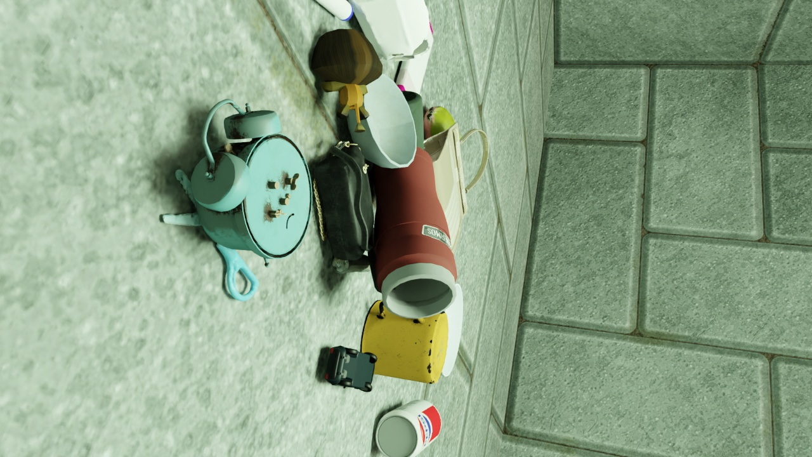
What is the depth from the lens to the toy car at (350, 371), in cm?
66.4
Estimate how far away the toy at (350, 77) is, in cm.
56.2
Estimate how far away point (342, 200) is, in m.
0.575
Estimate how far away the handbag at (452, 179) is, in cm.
90.3
